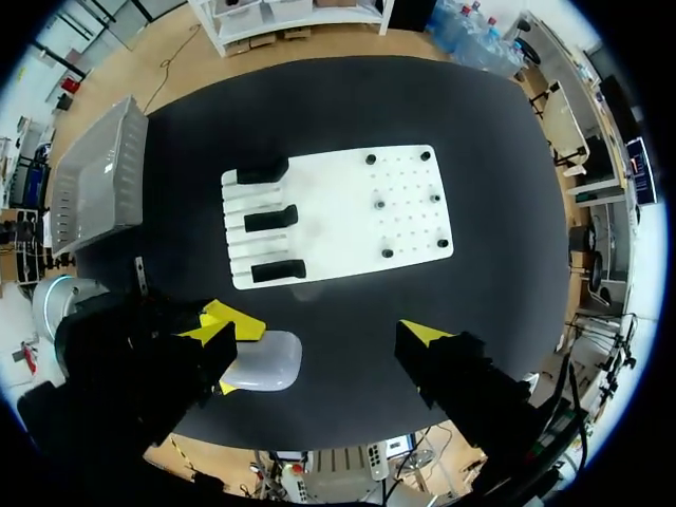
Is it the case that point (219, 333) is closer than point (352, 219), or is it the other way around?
point (219, 333)

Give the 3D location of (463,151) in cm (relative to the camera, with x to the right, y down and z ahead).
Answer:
(21.4, -14.7, 27.4)

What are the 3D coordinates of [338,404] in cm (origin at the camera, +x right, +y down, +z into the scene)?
(2.1, 24.1, 28.0)

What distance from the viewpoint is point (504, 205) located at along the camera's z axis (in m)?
0.28

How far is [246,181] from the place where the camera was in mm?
249

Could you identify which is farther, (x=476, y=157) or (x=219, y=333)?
(x=476, y=157)

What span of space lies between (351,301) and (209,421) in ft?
1.17

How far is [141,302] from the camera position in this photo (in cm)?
11.8

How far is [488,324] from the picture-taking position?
27.8cm

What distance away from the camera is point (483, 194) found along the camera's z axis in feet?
0.90

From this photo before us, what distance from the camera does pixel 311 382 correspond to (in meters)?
0.28

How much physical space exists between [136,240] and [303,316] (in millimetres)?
306

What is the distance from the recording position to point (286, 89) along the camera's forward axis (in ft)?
0.91

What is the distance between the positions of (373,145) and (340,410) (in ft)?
1.30

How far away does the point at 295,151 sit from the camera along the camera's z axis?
276 millimetres

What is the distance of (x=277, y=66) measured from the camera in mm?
277

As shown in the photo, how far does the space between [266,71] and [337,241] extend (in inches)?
12.03

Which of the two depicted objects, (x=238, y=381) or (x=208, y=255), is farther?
(x=208, y=255)

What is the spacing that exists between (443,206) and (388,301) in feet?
0.49

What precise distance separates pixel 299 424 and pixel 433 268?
323 millimetres

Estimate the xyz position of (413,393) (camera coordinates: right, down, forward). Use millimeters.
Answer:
(142, 235, 280)
